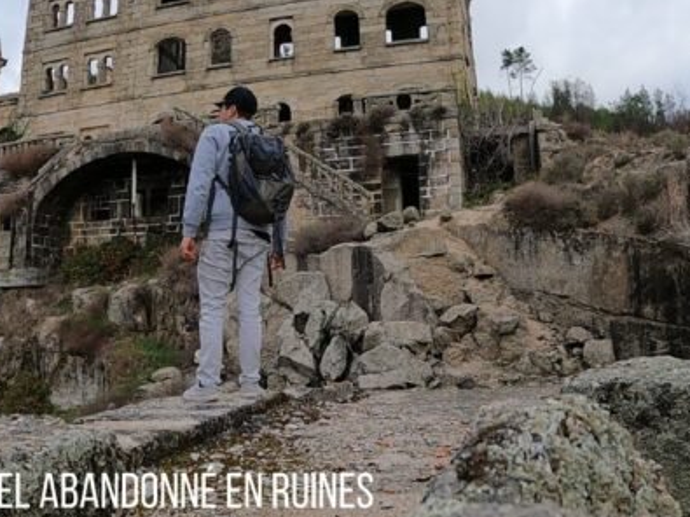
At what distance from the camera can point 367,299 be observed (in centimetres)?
802

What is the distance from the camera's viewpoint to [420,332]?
7.06 m

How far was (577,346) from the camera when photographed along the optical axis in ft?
24.9

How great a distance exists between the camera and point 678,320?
7.71 m

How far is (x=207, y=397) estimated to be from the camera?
12.5ft

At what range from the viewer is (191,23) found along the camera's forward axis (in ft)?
74.2

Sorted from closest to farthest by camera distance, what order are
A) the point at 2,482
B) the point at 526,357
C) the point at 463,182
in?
the point at 2,482 → the point at 526,357 → the point at 463,182

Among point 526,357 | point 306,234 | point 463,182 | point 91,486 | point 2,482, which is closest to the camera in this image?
point 2,482

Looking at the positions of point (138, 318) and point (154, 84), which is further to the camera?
point (154, 84)

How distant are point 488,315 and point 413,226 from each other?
79.1 inches

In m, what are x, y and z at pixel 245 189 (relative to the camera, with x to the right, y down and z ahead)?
(-0.54, -0.38, 3.87)

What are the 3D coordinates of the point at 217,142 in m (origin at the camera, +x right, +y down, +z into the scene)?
(-0.70, -0.64, 3.89)

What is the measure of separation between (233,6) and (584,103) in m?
11.1

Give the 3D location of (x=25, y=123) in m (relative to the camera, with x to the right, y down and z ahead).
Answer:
(-10.96, -4.65, 24.22)

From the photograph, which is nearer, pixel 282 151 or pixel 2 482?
pixel 2 482

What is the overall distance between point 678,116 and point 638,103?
1.85 metres

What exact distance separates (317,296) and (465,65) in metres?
14.7

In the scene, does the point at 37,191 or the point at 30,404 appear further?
the point at 37,191

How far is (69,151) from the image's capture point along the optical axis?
1556cm

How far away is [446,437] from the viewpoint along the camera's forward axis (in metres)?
3.77

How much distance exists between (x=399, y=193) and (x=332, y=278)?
686cm

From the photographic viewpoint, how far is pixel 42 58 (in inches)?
961

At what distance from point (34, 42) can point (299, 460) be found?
2550cm
